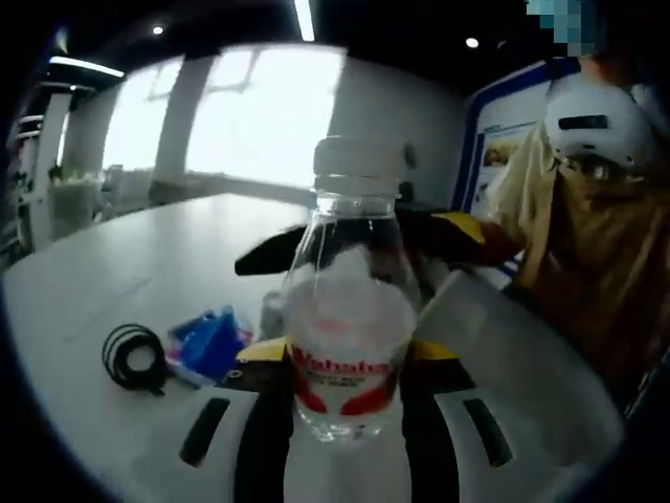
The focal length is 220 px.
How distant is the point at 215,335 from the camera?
248 millimetres

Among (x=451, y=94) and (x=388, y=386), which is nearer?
(x=388, y=386)

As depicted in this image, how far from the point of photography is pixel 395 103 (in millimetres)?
2023

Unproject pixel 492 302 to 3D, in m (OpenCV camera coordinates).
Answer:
(0.227, 0.086, 0.276)

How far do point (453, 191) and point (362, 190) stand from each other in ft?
8.58

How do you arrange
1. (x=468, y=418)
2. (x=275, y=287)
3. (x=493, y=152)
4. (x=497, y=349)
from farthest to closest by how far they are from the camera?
(x=493, y=152) → (x=275, y=287) → (x=497, y=349) → (x=468, y=418)

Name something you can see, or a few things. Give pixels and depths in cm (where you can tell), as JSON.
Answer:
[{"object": "clear water bottle", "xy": [345, 346]}, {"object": "tan apron", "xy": [586, 252]}, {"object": "coiled black cable", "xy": [131, 356]}, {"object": "blue packet", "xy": [210, 342], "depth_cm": 23.5}, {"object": "white table", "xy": [126, 272]}]

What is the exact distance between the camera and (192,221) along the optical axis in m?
0.85

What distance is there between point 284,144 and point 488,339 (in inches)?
93.92

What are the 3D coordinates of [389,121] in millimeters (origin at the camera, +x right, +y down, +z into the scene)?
(495, -1337, 2083)

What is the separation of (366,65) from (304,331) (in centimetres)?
275.1

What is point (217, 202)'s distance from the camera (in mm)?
1376

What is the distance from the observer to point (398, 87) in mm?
1966

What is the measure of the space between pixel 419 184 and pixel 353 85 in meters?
1.33

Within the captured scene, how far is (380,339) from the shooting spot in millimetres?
74

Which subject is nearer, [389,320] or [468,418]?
[468,418]

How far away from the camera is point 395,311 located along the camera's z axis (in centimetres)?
7.7

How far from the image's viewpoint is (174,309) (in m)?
0.32
